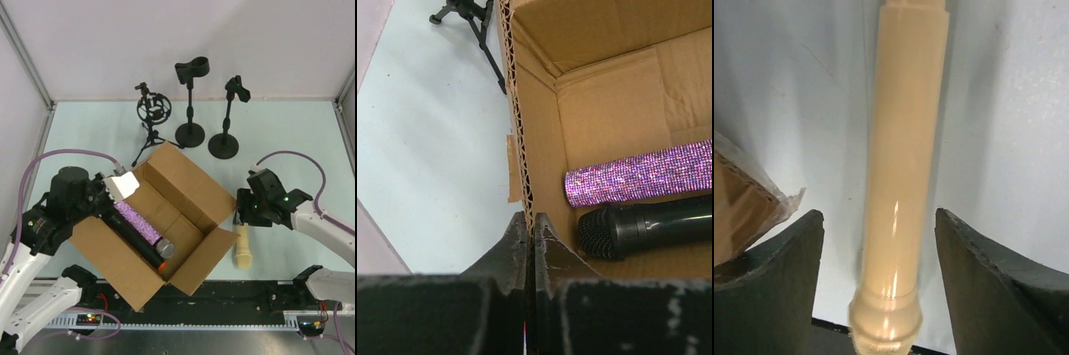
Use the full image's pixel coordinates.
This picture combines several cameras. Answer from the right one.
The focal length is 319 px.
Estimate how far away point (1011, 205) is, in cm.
18.2
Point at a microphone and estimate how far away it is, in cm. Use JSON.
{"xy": [904, 163], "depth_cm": 15.0}
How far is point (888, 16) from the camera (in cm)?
13.7
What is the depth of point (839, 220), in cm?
22.2
